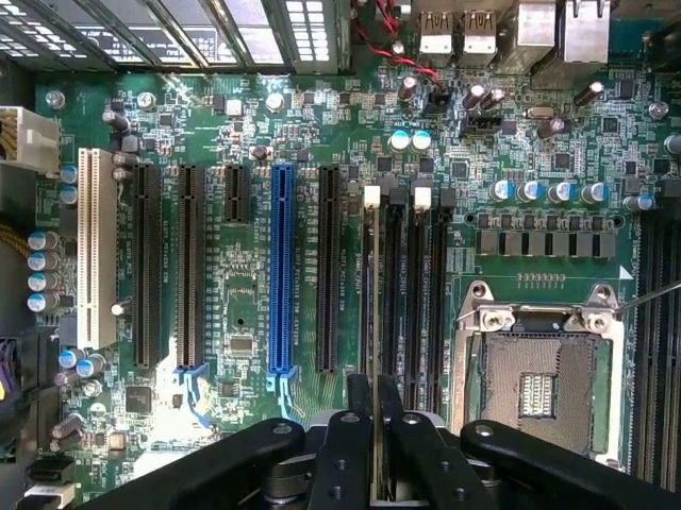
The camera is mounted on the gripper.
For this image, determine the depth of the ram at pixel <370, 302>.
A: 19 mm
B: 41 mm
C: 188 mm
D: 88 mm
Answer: C
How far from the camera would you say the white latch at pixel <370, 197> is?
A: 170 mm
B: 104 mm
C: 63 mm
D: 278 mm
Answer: A
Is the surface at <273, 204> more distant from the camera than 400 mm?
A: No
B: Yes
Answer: A
